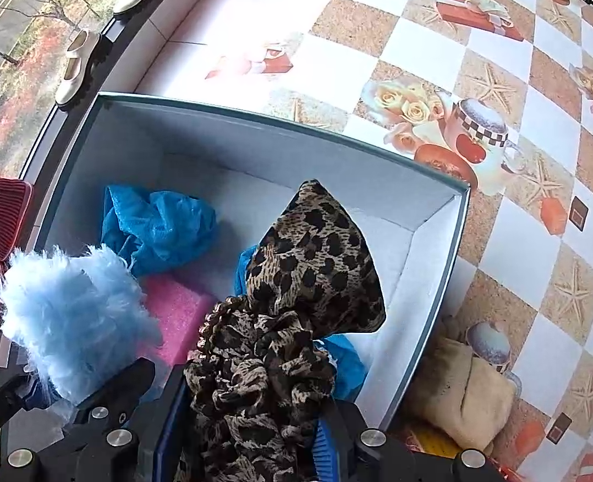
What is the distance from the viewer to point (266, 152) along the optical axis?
18.7cm

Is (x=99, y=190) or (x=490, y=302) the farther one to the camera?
(x=490, y=302)

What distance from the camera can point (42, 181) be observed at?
0.728m

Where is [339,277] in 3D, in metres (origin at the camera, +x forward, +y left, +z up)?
(0.113, -0.015, -0.012)

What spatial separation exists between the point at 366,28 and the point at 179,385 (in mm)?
304

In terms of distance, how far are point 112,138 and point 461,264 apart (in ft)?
0.806

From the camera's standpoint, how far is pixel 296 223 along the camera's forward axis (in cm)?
11.9

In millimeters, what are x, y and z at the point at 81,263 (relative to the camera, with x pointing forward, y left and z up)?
(126, 93, -8)

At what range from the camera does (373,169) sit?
0.158 meters

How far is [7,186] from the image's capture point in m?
0.626

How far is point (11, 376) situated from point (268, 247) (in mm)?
131

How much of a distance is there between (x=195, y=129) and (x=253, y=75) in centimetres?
10.9

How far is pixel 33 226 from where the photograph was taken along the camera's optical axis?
29.37 inches

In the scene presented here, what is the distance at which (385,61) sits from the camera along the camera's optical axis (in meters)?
0.250

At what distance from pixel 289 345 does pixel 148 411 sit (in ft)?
0.152

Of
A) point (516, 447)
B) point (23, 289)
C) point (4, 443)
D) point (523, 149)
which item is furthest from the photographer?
point (523, 149)

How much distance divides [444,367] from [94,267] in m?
0.191

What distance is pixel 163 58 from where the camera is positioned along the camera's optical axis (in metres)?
0.944

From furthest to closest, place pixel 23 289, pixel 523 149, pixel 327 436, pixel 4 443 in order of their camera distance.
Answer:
pixel 523 149 > pixel 4 443 > pixel 23 289 > pixel 327 436

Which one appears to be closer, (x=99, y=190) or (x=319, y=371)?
(x=319, y=371)

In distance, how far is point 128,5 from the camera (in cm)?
73.7

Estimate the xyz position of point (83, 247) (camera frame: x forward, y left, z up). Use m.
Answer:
(0.188, 0.136, -0.001)

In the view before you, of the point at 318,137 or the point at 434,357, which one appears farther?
the point at 434,357
